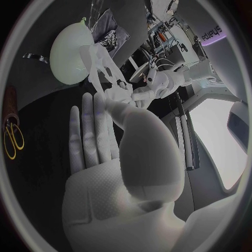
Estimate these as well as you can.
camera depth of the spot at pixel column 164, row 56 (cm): 97.7
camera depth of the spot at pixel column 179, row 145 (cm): 40.2
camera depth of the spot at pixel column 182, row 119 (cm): 46.3
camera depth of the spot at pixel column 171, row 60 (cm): 91.8
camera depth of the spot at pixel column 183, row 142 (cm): 40.2
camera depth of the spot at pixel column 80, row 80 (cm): 20.7
